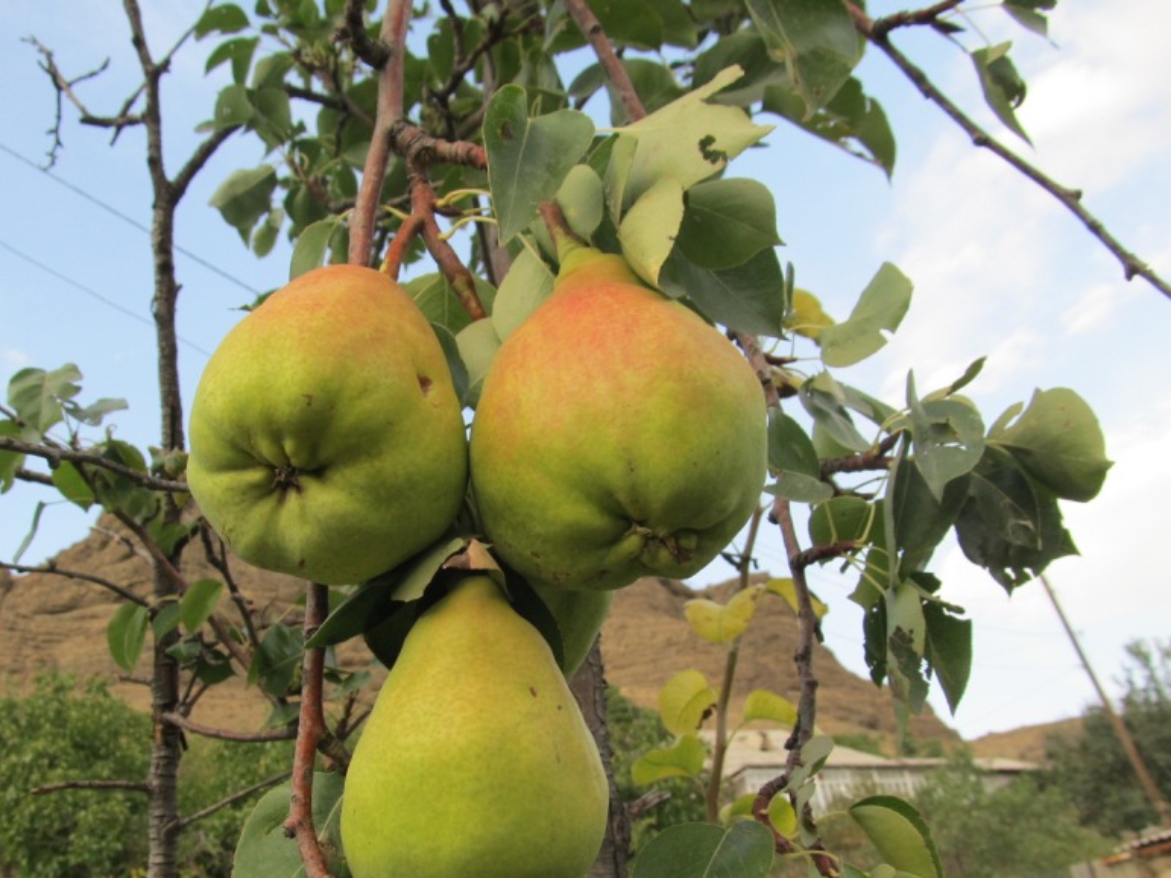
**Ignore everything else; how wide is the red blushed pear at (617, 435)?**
8.3 centimetres

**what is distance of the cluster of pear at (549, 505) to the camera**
38.1 centimetres

